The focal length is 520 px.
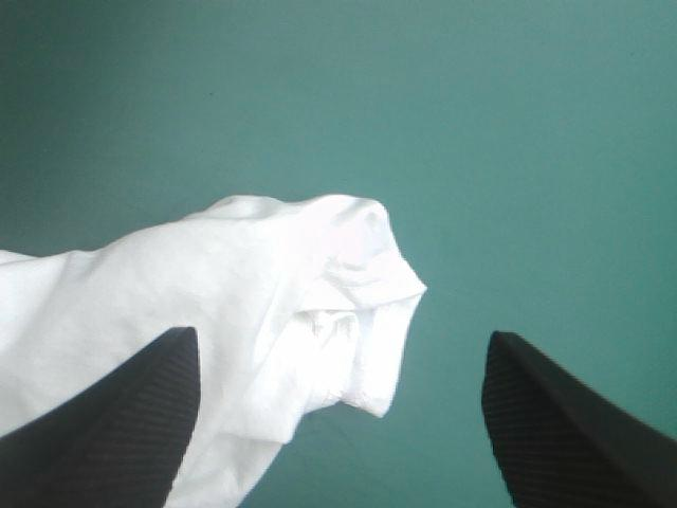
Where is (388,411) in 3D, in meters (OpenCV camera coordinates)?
(0.024, 0.086, 0.247)

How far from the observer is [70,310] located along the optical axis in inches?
7.12

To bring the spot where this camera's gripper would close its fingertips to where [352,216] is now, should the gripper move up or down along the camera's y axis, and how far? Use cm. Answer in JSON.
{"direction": "up", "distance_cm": 3.7}

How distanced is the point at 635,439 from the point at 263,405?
0.475 ft

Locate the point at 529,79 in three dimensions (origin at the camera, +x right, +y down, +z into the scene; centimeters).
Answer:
(10.1, -7.8, 27.5)

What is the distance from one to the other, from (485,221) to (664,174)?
12.1cm

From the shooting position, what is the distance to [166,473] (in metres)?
0.10

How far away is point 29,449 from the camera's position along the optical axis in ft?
0.23

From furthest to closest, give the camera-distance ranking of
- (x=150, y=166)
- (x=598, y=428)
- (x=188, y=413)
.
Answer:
1. (x=150, y=166)
2. (x=188, y=413)
3. (x=598, y=428)

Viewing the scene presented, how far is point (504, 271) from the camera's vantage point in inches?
10.54

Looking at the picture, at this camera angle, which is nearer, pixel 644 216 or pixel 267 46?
pixel 267 46

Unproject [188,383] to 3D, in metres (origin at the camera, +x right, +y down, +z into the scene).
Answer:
(-0.032, 0.033, 0.113)

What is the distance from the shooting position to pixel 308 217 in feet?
0.66

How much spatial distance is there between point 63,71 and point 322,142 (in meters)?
0.11

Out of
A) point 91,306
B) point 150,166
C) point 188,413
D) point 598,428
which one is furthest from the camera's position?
point 150,166

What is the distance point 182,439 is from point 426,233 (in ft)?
0.56

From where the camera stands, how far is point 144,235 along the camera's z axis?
0.613 ft

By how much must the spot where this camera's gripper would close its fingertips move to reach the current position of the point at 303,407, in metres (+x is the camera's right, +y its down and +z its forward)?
(-0.015, 0.038, 0.082)

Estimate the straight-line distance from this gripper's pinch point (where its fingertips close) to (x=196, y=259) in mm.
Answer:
84

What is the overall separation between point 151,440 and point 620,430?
0.256 feet

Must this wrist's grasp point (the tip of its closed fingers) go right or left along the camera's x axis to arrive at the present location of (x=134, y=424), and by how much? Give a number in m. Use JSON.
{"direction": "left", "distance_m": 0.035}

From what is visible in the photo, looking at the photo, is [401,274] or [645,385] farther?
[645,385]

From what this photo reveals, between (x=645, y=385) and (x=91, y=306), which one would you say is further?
(x=645, y=385)

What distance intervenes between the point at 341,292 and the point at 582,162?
0.16 meters

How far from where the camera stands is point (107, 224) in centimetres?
21.2

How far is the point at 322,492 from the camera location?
0.24 metres

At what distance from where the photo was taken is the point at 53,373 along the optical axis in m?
0.18
